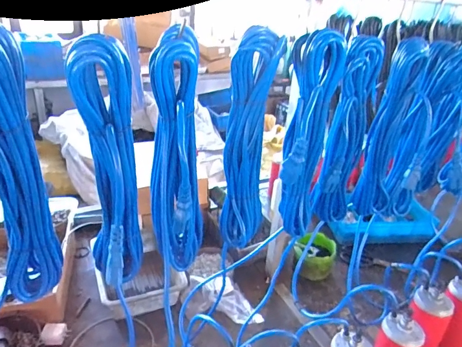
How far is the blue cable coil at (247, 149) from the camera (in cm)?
54.7
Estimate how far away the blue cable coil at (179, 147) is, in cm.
50.6
